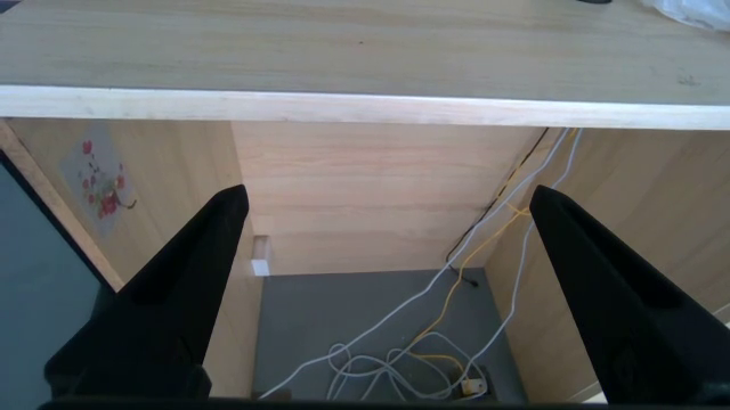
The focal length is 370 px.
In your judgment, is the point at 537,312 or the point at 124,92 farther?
the point at 537,312

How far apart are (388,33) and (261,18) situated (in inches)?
3.34

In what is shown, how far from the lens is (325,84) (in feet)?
0.613

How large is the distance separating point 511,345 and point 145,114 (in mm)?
1217

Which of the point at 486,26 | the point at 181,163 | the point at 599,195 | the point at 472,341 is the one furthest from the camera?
the point at 472,341

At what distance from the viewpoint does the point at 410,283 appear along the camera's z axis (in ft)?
4.170

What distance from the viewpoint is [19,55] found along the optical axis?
0.183 m

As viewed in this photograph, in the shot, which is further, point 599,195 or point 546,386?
point 546,386

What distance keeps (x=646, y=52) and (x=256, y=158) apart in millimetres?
748

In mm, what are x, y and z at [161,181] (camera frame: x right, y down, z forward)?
(-238, -36, 442)

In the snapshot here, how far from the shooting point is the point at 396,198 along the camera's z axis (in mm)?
1030

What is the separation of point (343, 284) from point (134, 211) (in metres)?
0.929

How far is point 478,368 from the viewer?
3.691 feet

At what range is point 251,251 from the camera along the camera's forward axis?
103.1 cm

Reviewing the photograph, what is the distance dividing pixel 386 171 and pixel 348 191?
0.369 feet

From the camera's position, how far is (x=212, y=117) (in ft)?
0.587

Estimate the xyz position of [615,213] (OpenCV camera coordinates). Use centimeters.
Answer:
(49.5, 0.0, 77.9)

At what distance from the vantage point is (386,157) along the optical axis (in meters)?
0.919

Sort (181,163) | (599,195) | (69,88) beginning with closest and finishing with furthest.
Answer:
(69,88), (181,163), (599,195)

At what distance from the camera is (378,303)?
1221 mm

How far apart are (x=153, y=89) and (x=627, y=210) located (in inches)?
32.78

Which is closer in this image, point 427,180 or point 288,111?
point 288,111

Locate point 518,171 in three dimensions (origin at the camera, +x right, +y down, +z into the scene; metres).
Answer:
(0.383, -0.107, 0.990)
